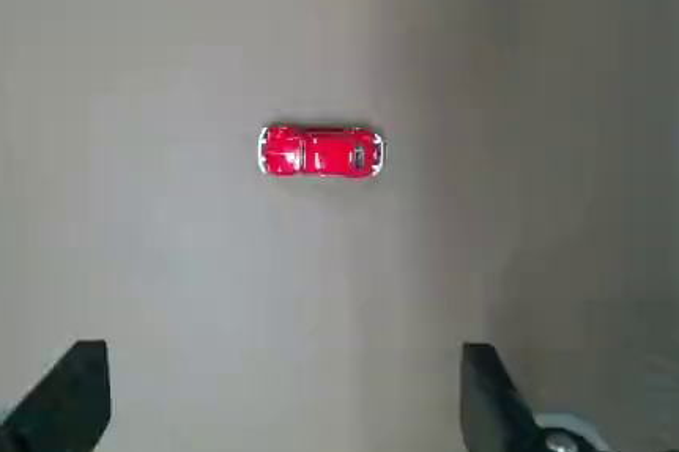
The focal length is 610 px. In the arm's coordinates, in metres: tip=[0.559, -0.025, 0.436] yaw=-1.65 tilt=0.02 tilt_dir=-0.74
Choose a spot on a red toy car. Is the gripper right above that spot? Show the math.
Red toy car: at (292, 150)
Where the gripper would land: (314, 160)
Gap right in the image ≈ -0.021 m
Gap up in the image ≈ 0.009 m
Image right, in the arm's axes = (cos(yaw), sin(yaw)) = (cos(-1.65), sin(-1.65)) = (-0.079, -0.997)
Image up, in the arm's axes = (-sin(yaw), cos(yaw)) = (0.997, -0.079)
Move = gap right * image right + gap up * image up = -0.021 * (-0.079, -0.997) + 0.009 * (0.997, -0.079) = (0.011, 0.020) m
Goal = tip + move = (0.559, -0.025) + (0.011, 0.020) = (0.570, -0.005) m
Distance to move = sqrt(0.011^2 + 0.020^2) = 0.023 m
Lined up (within 0.02 m)? 0.023 >= 0.02, so no
